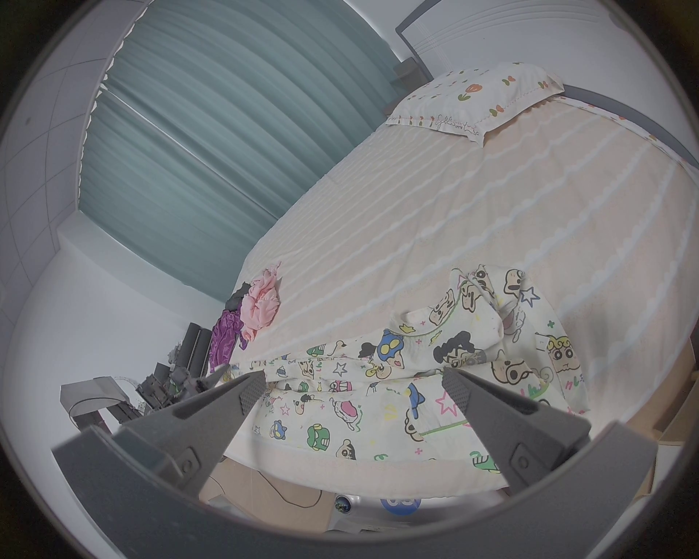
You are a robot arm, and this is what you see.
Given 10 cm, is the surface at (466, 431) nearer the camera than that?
nope
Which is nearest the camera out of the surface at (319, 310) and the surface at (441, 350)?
the surface at (441, 350)
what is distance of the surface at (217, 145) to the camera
112.1 cm
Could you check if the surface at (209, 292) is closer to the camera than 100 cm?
nope
